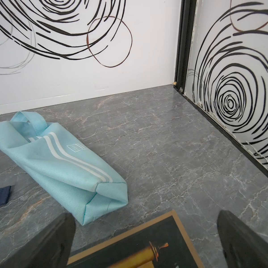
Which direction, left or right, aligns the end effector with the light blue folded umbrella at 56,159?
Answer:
Left.
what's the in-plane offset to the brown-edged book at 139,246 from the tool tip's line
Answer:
5 mm to the left and 83 mm down.
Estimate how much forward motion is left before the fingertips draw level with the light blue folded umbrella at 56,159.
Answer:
91 mm.
